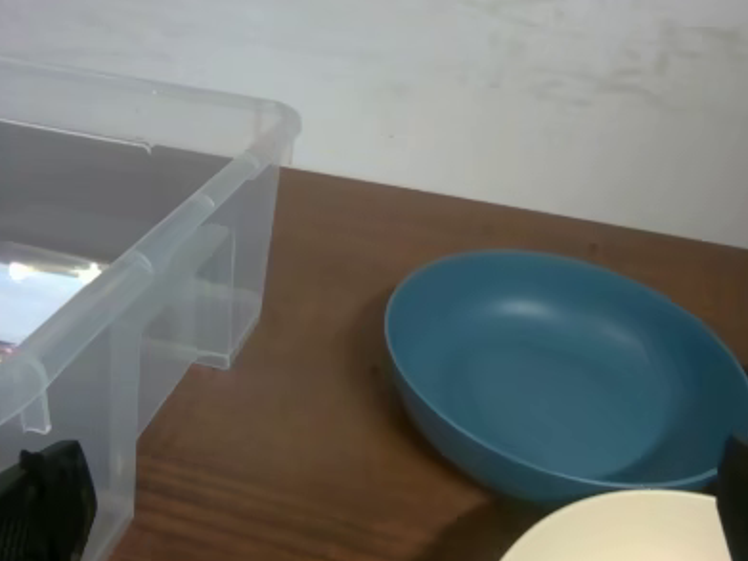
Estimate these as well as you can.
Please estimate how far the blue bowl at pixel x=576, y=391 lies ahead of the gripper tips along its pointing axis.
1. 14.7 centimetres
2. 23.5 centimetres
2. 23.5 centimetres
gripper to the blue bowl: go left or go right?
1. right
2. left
1. right
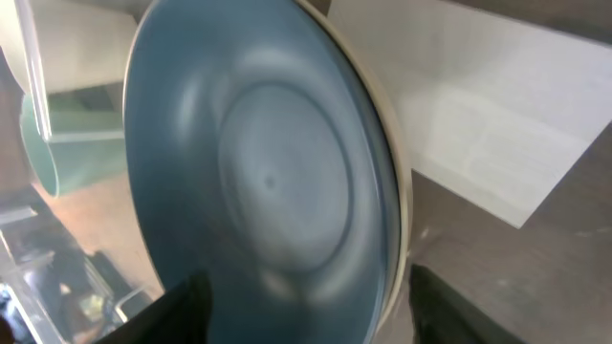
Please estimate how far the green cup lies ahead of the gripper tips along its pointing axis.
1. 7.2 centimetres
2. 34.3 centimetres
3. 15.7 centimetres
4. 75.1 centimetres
3. 15.7 centimetres
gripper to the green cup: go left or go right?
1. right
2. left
2. left
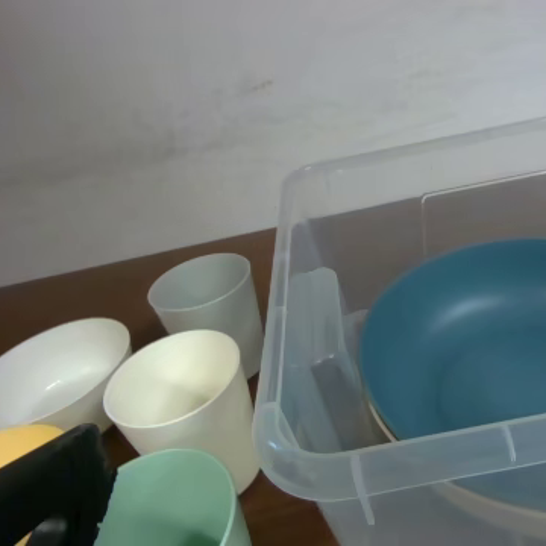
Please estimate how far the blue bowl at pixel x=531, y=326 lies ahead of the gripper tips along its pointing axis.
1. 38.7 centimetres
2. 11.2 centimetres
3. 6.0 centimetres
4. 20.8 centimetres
4. 20.8 centimetres
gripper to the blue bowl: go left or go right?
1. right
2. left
1. right
